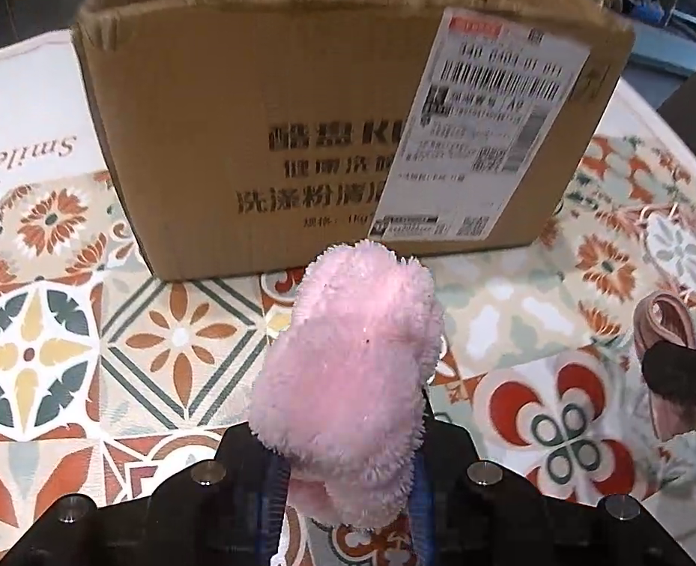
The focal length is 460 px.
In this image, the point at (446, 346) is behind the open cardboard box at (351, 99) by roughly 70 mm.
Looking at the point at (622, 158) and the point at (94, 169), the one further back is the point at (622, 158).
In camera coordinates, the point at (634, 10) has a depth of 1734 mm.
